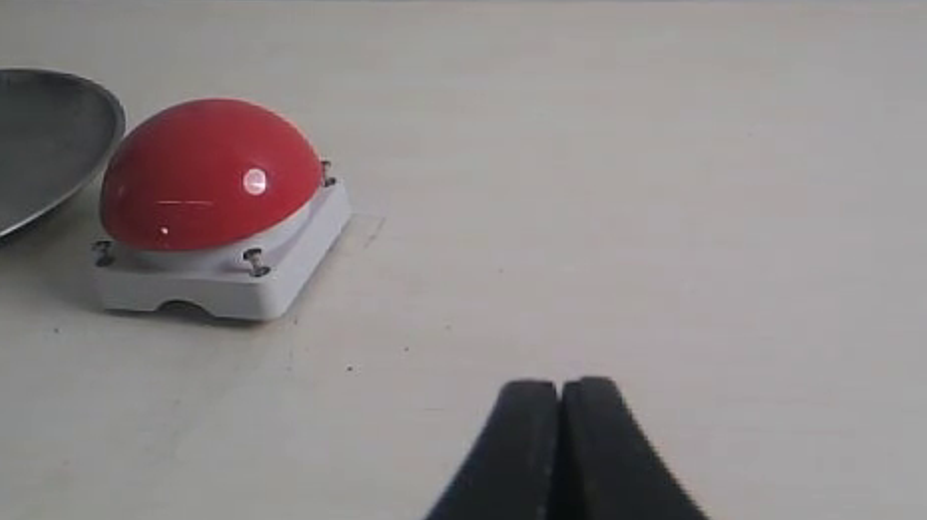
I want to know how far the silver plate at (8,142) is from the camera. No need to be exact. ~548 mm
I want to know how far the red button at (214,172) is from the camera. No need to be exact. ~398 mm
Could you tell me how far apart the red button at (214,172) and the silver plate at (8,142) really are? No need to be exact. ~222 mm
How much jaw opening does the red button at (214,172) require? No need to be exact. ~86 mm
